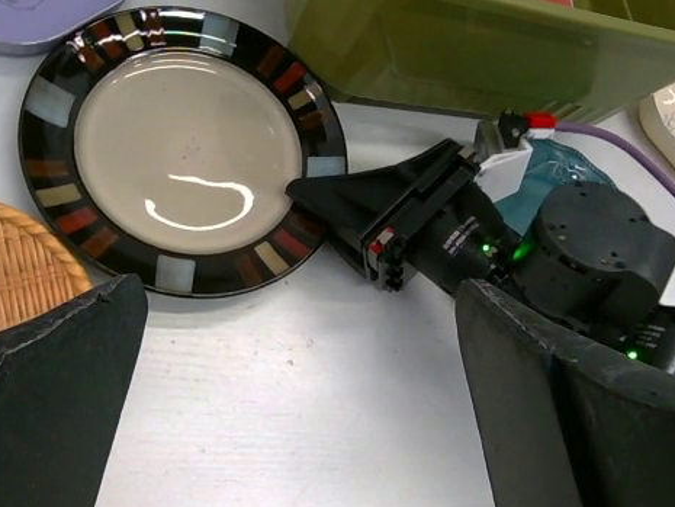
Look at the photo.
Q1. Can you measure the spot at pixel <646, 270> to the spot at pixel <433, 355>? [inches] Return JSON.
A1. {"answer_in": 7.2}

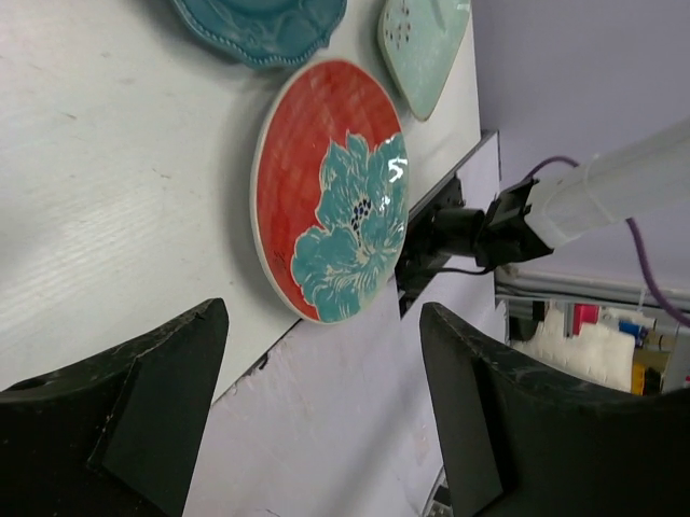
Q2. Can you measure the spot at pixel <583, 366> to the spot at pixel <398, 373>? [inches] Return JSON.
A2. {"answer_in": 66.4}

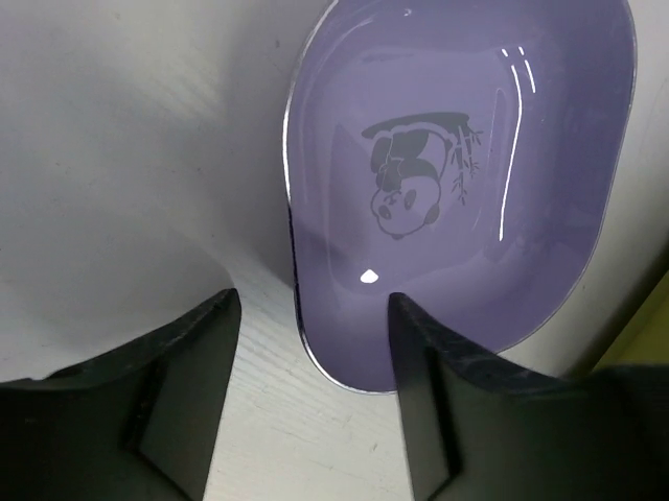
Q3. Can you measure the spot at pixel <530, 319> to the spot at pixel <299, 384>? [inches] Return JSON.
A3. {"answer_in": 4.3}

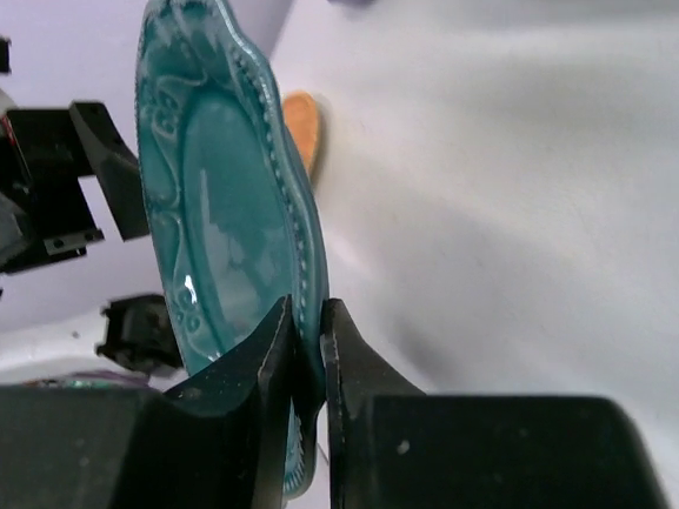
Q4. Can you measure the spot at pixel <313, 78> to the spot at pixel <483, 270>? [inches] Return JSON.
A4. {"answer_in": 14.8}

